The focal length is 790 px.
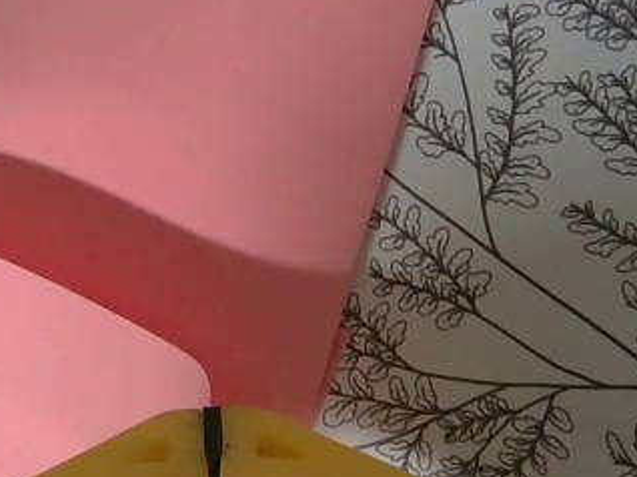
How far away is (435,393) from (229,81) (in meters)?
0.053

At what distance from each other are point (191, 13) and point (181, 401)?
0.060m

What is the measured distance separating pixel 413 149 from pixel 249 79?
0.083 feet

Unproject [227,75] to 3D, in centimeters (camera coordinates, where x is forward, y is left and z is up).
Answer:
(11.3, 1.3, 2.4)

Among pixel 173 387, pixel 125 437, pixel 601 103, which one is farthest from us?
pixel 173 387

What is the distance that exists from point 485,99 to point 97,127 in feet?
0.189

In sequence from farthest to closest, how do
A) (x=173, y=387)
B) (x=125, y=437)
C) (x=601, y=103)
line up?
1. (x=173, y=387)
2. (x=601, y=103)
3. (x=125, y=437)

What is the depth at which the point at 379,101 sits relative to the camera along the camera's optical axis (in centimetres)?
11.0

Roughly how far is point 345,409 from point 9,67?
7.5 cm

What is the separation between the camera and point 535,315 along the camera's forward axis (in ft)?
0.361

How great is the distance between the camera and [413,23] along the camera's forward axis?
10.7 centimetres

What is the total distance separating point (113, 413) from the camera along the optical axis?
0.417 ft

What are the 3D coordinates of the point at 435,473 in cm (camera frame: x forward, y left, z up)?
(11.7, -1.6, -3.3)

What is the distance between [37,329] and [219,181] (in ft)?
0.138

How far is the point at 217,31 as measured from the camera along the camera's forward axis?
112mm

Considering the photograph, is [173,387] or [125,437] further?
[173,387]

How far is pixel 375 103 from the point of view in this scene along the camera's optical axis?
0.110m

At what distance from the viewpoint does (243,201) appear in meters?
0.115

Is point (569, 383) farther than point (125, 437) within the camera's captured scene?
Yes

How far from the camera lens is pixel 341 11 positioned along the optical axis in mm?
108

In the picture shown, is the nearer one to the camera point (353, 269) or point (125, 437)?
point (125, 437)

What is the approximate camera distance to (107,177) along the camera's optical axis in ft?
0.390

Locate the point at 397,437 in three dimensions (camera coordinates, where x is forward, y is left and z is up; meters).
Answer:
(0.118, -0.011, -0.028)
